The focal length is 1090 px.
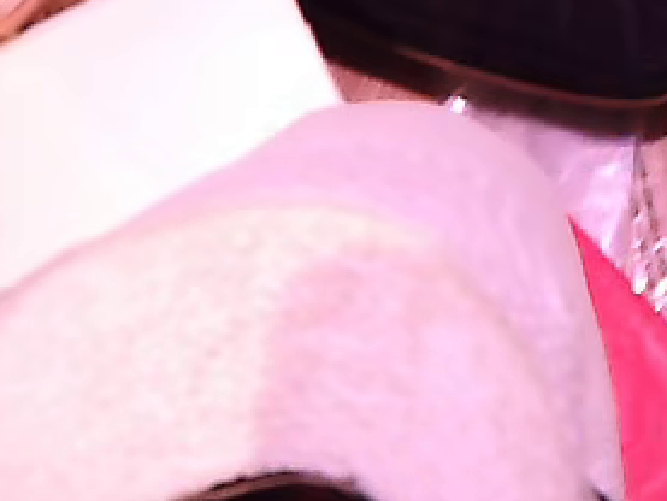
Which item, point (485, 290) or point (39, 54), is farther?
point (39, 54)

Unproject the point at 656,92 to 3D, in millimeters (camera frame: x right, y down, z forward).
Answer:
(136, -67, 451)

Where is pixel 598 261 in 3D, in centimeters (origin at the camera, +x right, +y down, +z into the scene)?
(11.5, 0.5, 46.6)

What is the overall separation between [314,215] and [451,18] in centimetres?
38.5

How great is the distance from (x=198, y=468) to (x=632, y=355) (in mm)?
375

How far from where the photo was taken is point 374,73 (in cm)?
53.1

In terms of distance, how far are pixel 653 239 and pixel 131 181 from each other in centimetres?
22.5

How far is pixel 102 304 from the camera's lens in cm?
10.8

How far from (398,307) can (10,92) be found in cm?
38.9

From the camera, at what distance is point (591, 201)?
481 mm

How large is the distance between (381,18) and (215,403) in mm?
406

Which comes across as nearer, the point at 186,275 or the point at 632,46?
the point at 186,275

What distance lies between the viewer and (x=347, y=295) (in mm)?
104

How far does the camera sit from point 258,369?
10.4 cm

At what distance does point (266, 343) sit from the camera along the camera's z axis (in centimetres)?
10.4

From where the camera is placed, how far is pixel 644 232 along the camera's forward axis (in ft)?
1.546

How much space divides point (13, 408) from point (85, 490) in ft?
0.036

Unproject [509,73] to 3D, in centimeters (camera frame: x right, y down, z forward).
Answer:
(7.7, -7.8, 47.5)

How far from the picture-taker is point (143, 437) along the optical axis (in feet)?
0.345

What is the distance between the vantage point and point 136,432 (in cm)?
10.5
